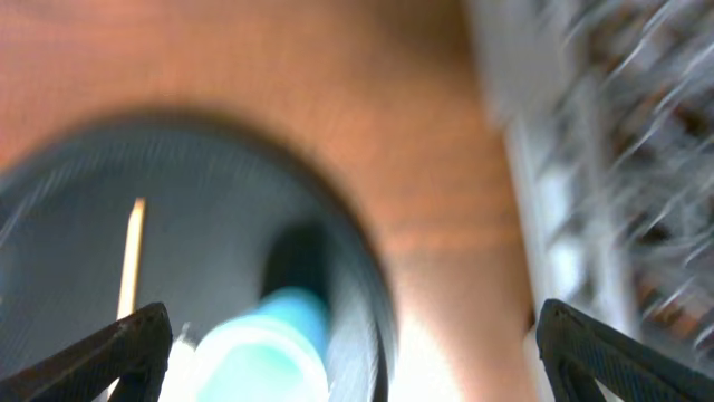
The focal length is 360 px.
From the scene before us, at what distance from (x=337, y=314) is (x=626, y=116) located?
0.795ft

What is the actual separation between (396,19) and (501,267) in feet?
0.65

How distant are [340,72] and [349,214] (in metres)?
0.11

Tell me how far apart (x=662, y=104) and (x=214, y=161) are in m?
0.31

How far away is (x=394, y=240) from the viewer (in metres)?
0.27

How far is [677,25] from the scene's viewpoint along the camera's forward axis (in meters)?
0.24

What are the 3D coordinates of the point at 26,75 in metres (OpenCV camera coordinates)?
(-0.258, -0.098, 0.283)

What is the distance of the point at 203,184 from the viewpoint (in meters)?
0.27

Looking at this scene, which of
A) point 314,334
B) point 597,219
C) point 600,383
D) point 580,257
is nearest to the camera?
point 600,383

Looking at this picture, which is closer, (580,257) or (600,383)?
(600,383)

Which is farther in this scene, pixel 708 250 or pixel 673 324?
pixel 673 324

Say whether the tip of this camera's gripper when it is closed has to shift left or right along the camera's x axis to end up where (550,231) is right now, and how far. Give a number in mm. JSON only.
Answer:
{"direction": "right", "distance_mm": 112}

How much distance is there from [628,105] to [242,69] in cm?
27.1

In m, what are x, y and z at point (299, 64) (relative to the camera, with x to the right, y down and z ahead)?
(-0.040, -0.100, 0.268)

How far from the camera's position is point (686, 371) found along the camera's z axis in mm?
60

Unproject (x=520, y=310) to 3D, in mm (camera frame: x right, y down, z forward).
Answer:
(123, 83, 266)

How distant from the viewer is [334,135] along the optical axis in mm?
269

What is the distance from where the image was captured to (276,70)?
0.885 feet

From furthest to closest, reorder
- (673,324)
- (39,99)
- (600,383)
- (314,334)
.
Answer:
1. (39,99)
2. (673,324)
3. (314,334)
4. (600,383)

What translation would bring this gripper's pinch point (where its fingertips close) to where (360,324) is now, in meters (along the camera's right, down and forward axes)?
(0.006, 0.059, 0.177)

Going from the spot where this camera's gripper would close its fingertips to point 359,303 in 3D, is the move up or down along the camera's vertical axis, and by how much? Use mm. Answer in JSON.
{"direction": "down", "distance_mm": 43}

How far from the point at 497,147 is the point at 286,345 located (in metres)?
0.19

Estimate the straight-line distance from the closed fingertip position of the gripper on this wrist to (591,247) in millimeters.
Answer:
135

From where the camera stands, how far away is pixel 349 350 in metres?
0.27

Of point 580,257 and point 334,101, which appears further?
point 334,101

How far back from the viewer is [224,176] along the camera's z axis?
0.893ft

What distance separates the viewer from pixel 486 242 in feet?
0.87
